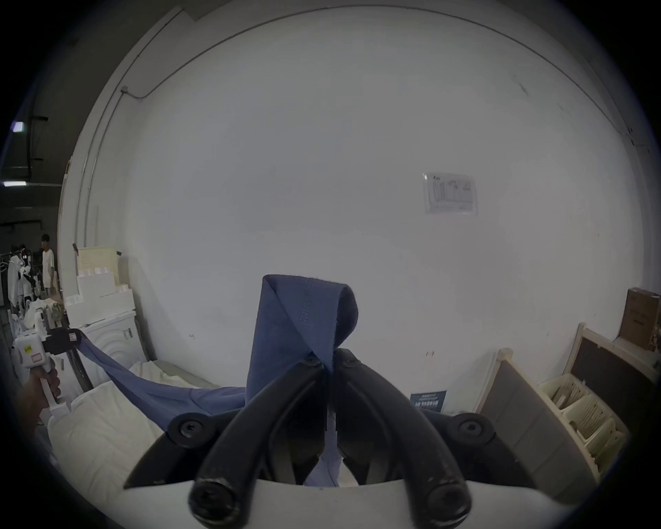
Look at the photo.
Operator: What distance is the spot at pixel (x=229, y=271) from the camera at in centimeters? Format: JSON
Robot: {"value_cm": 87.6}
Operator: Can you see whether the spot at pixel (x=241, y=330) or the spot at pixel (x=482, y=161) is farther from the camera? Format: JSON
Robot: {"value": "spot at pixel (x=241, y=330)"}
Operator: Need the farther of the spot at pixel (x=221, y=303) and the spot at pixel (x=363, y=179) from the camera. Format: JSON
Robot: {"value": "spot at pixel (x=221, y=303)"}
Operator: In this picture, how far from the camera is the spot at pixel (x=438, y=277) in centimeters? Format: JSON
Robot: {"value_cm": 70.6}
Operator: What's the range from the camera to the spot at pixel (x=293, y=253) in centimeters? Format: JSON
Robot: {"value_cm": 80.8}
